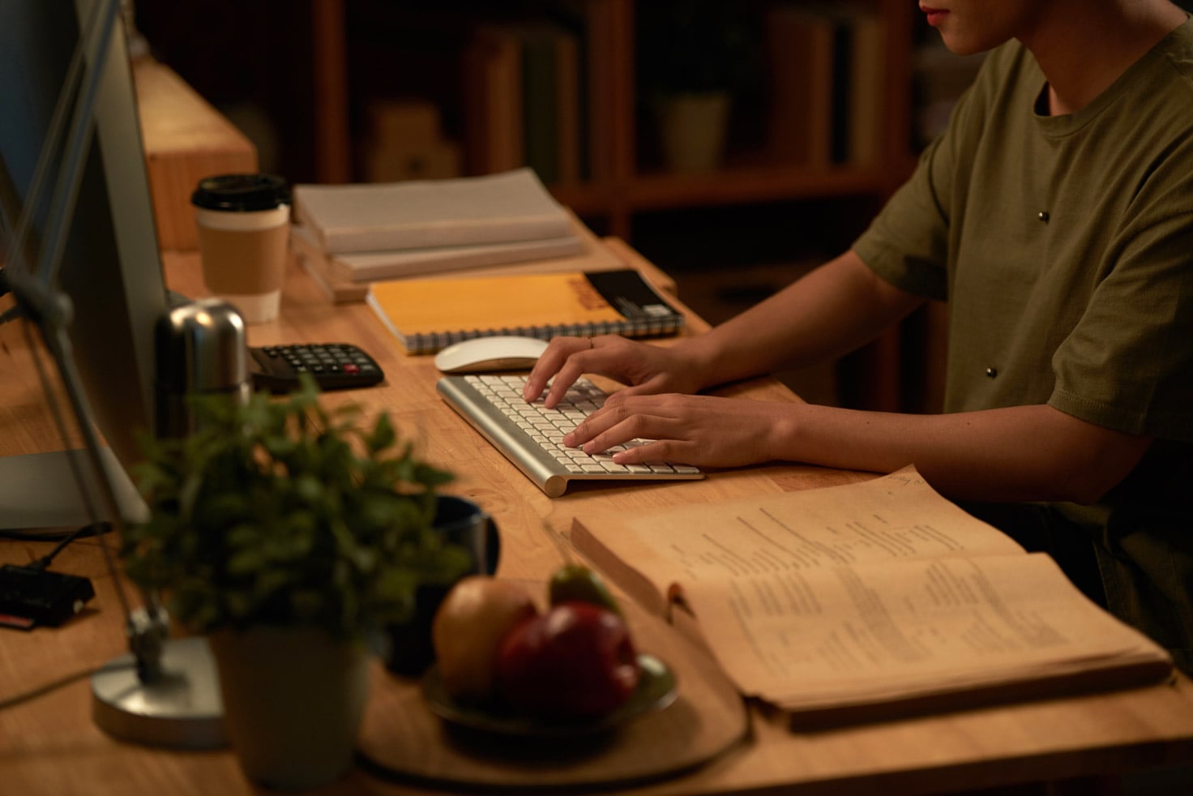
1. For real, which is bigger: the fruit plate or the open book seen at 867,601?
open book
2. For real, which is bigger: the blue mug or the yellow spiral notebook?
yellow spiral notebook
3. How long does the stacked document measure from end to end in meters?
0.31
